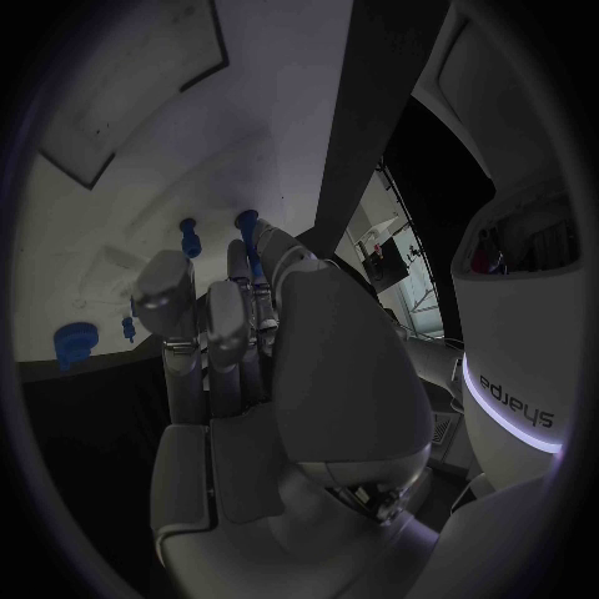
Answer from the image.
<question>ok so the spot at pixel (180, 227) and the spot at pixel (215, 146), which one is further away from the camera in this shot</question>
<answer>the spot at pixel (180, 227)</answer>
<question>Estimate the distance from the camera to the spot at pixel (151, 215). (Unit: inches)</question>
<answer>~3.1 inches</answer>
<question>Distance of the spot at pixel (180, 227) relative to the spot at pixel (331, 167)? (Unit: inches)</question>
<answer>~5.4 inches</answer>
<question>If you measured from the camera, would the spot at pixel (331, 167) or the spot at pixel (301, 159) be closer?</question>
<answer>the spot at pixel (301, 159)</answer>
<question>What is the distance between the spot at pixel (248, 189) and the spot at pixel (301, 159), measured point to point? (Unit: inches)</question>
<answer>~1.7 inches</answer>
